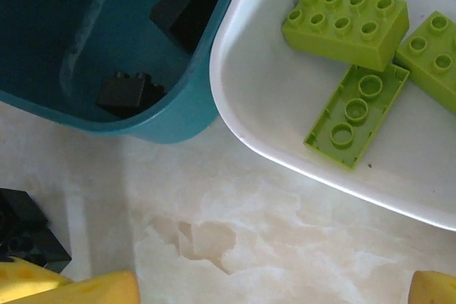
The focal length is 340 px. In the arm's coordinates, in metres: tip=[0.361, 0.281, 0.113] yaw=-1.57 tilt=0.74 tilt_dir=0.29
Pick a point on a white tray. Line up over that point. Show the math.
White tray: pixel (255, 137)
Where the gripper would land: (317, 268)
Error right in the image: about -0.017 m
Error up in the image: about 0.057 m
Image right, in the arm's axes = (cos(yaw), sin(yaw)) = (cos(-1.57), sin(-1.57)) = (0.001, -1.000)
Image up, in the arm's axes = (-sin(yaw), cos(yaw)) = (1.000, 0.001)
Move = error right * image right + error up * image up = -0.017 * (0.001, -1.000) + 0.057 * (1.000, 0.001) = (0.057, 0.017) m
Target = tip + move = (0.361, 0.281) + (0.057, 0.017) = (0.418, 0.298) m
Distance to move = sqrt(0.057^2 + 0.017^2) = 0.059 m
Lined up already (within 0.02 m)? 0.059 >= 0.02, so no
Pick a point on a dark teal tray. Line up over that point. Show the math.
Dark teal tray: pixel (183, 111)
Where the gripper would land: (317, 268)
Error right in the image: about -0.059 m
Error up in the image: about 0.078 m
Image right, in the arm's axes = (cos(yaw), sin(yaw)) = (cos(-1.57), sin(-1.57)) = (0.001, -1.000)
Image up, in the arm's axes = (-sin(yaw), cos(yaw)) = (1.000, 0.001)
Move = error right * image right + error up * image up = -0.059 * (0.001, -1.000) + 0.078 * (1.000, 0.001) = (0.078, 0.059) m
Target = tip + move = (0.361, 0.281) + (0.078, 0.059) = (0.439, 0.340) m
Distance to move = sqrt(0.078^2 + 0.059^2) = 0.098 m
Lined up already (within 0.02 m)? 0.098 >= 0.02, so no
